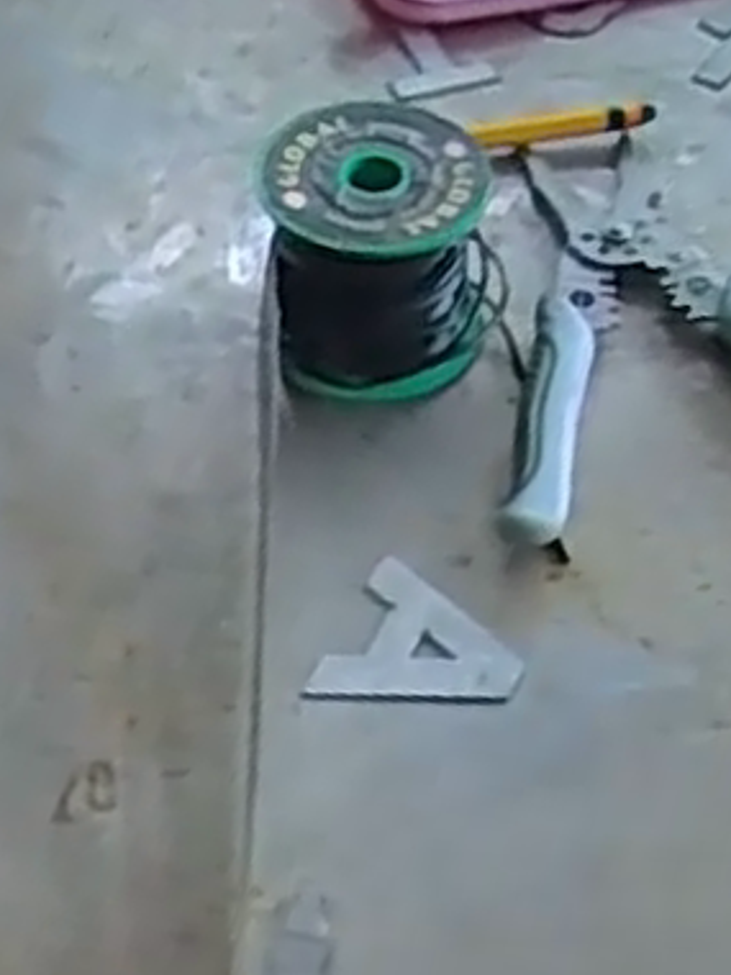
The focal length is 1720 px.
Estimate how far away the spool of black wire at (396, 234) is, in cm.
54.5
